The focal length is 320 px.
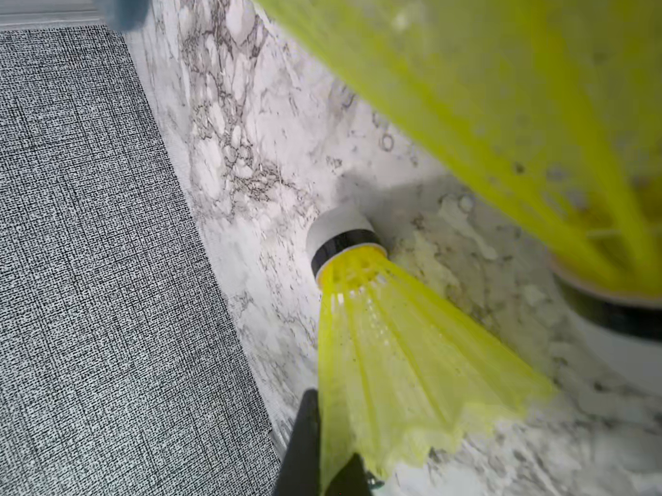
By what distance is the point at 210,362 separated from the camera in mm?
545

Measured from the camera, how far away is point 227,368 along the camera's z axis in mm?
555

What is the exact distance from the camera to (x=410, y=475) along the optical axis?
0.17 m

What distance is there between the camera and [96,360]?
474 millimetres

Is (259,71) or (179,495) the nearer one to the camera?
(259,71)

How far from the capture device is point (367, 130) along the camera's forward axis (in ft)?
0.35

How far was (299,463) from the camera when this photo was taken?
2.78 inches

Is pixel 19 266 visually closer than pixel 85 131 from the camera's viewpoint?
Yes

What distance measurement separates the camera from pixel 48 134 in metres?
0.47

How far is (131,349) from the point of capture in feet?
1.62

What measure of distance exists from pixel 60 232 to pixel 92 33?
31.9 centimetres

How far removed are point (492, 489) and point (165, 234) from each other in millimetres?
540

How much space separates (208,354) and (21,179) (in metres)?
0.37

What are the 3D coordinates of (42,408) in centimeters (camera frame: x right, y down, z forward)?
(-39.6, 20.5, 44.2)

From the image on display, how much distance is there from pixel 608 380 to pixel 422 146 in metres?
0.07

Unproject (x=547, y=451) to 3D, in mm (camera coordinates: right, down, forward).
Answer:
(59, 52, 95)

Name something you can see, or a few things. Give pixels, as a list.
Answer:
- shuttlecock (408, 360)
